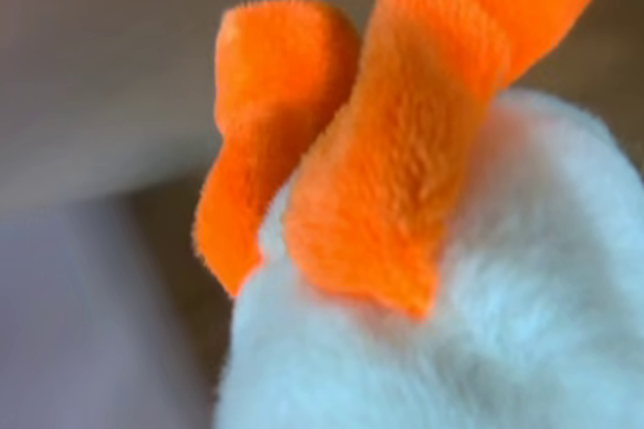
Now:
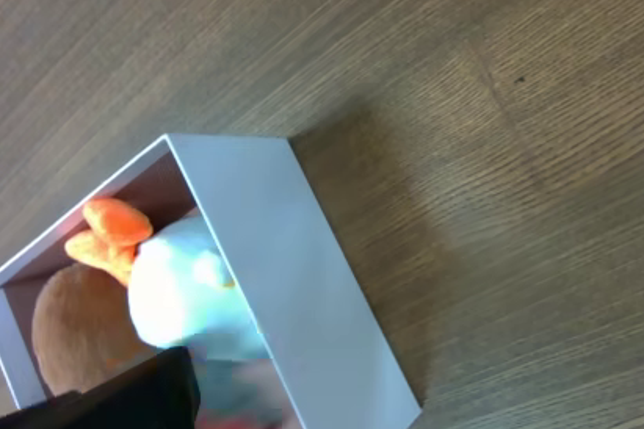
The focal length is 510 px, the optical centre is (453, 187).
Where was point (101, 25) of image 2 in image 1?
out of view
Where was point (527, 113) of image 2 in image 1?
hidden
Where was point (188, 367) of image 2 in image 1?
on the gripper
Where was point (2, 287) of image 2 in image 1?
out of view
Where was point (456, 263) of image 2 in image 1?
hidden
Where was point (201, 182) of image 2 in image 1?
out of view
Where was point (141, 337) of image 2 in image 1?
out of view
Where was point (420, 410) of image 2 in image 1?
out of view
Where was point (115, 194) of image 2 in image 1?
out of view
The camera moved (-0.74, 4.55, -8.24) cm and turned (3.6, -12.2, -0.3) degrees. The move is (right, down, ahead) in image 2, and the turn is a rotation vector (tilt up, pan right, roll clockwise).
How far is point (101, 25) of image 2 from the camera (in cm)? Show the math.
In image 1: out of view, so can't triangulate
Estimated depth ~ 38.2 cm
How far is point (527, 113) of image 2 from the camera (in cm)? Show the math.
In image 1: hidden, so can't triangulate
Estimated depth ~ 27.6 cm
